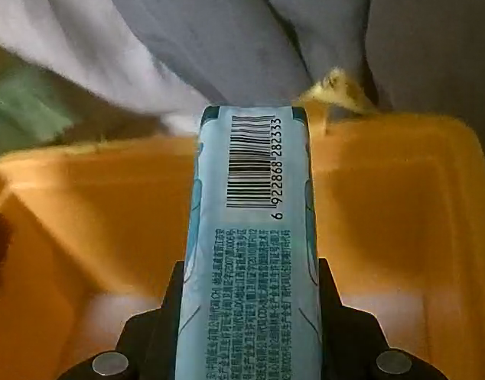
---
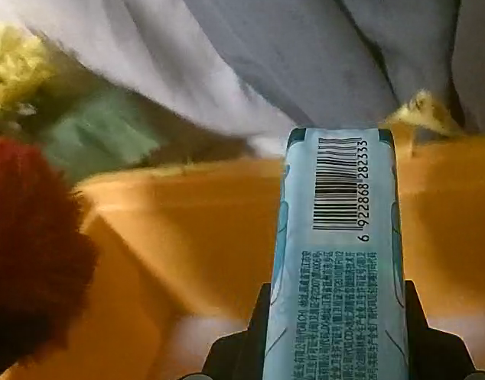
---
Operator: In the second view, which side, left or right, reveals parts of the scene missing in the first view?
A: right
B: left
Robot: B
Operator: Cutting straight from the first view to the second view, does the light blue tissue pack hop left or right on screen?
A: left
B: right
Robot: B
